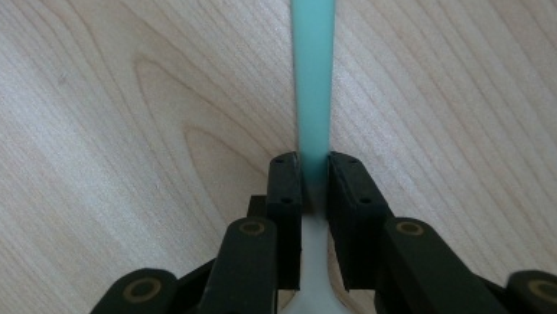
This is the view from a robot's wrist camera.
From where the picture was taken, pixel (58,18) is about 4.2 inches away.
The distance from the camera to pixel (409,84) is 4.2 inches.
Comparing how far pixel (331,30) and pixel (553,167) are from the camera, the nearer is pixel (331,30).
The range from the camera to pixel (482,173) is 4.3 inches.
Comparing how far pixel (269,173) and pixel (243,41) are from the camera, the farther is pixel (243,41).
